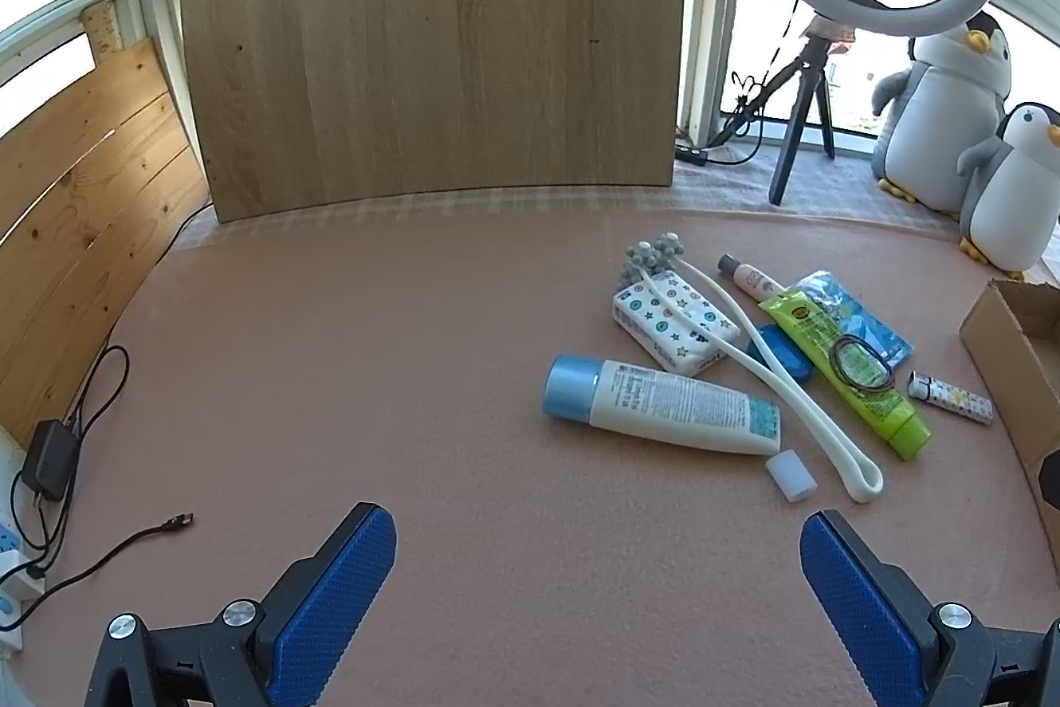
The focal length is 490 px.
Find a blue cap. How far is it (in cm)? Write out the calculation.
Position in the image: (571, 389)
Edge pixels: (563, 417), (578, 357)
Apparent size = sqrt((578 - 563)**2 + (417 - 357)**2) = 62 px
Actual size ~ 3.7 cm
Depth = focal length * actual size / apparent size = 490 * 3.7 / 62 = 29.2 cm
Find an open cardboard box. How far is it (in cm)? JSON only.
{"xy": [1018, 361], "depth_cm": 28.1}
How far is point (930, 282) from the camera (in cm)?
41.0
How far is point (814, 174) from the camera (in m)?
0.537
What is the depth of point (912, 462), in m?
0.282
